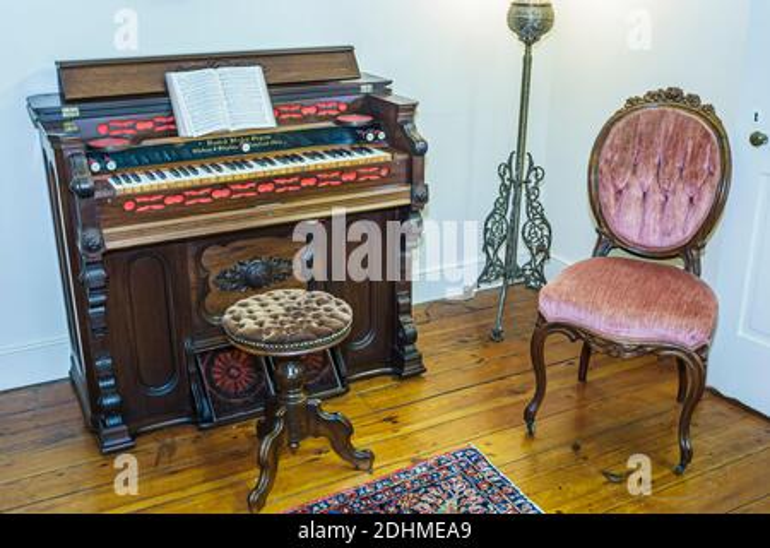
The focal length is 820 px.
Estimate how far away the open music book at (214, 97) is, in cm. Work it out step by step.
Edges: (171, 106), (269, 93)
True span ~ 32.4 cm
Span in the image = sqrt((269 - 171)**2 + (106 - 93)**2) = 99 px
Distance = focal length * true span / span in the image = 820 * 32.4 / 99 = 268.4 cm
